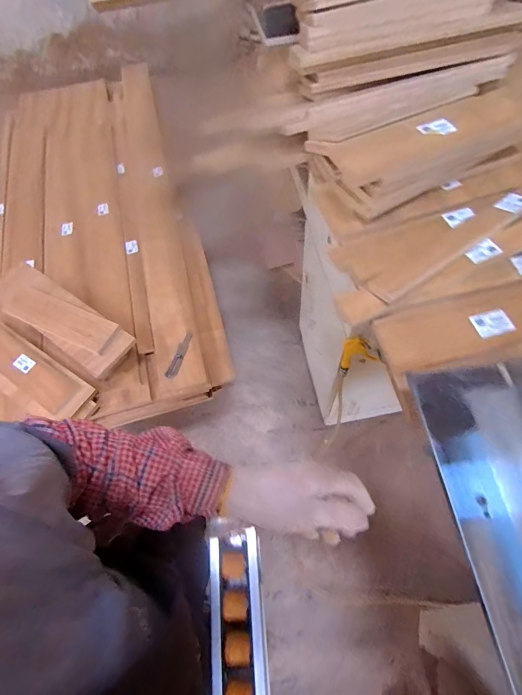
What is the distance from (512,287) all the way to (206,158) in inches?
53.15

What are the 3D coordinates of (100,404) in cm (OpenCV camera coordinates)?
(-46.1, 16.7, 100.8)

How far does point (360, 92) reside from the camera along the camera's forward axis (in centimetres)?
77.8

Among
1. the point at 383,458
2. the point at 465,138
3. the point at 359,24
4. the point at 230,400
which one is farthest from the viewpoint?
the point at 230,400

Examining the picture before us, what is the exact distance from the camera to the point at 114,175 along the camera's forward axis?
146.1 centimetres

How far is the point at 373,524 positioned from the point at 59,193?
1.698 metres

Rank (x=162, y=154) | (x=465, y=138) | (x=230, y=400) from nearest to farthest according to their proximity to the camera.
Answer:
(x=465, y=138)
(x=230, y=400)
(x=162, y=154)

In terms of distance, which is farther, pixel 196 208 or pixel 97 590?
pixel 196 208

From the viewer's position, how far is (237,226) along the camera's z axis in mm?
1722

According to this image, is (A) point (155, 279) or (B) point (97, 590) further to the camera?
(A) point (155, 279)

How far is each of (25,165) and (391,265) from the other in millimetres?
1637

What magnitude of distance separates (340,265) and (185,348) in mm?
566

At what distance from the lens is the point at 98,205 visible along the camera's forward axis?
134.8cm

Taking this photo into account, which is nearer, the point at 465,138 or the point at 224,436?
the point at 465,138

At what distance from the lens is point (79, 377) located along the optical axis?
3.286ft

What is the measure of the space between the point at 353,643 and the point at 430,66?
148.0 centimetres

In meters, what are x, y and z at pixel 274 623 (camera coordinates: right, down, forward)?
(0.040, 0.840, 1.031)

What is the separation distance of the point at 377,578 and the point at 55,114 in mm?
2247

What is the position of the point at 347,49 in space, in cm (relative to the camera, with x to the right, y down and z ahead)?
(17.9, -61.2, 73.2)

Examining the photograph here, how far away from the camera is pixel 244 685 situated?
1.107ft

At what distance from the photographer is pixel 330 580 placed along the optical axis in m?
1.067

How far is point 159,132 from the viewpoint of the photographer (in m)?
1.541

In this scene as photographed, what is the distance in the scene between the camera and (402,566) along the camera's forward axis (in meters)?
1.032
